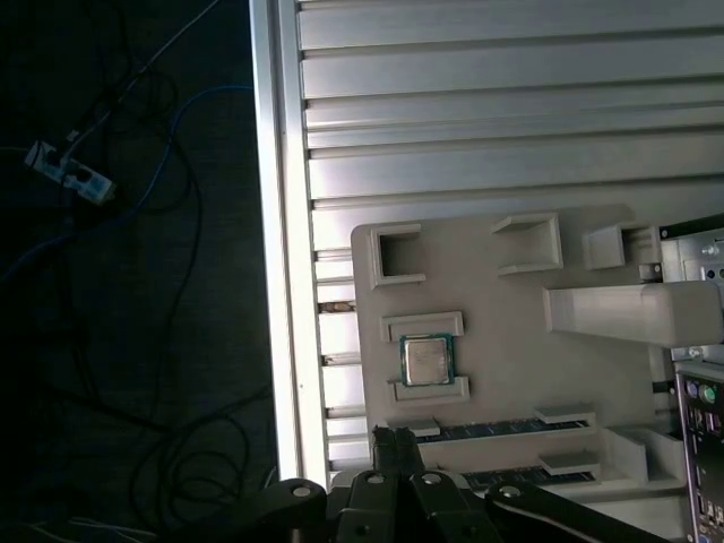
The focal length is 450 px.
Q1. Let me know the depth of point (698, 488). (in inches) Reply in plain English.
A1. The camera is separated from point (698, 488) by 12.6 inches.

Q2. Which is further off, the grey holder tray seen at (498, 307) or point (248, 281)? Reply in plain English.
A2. When the grey holder tray seen at (498, 307) and point (248, 281) are compared by camera distance, the farther is point (248, 281).

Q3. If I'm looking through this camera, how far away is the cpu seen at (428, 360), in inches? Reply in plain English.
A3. Along the camera's viewing axis, the cpu seen at (428, 360) is 12.7 inches out.

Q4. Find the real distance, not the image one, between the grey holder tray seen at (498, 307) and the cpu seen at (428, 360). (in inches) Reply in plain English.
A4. A straight line from the grey holder tray seen at (498, 307) to the cpu seen at (428, 360) would be 2.7 inches long.

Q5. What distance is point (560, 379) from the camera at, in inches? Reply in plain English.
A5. From the viewpoint of this photo, point (560, 379) is 13.2 inches away.

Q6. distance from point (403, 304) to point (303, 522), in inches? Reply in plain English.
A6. The actual distance between point (403, 304) and point (303, 522) is close to 9.6 inches.

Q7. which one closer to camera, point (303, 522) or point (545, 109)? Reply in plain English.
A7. Of point (303, 522) and point (545, 109), the shallower in depth is point (303, 522).

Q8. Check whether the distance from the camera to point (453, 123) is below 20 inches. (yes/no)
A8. yes

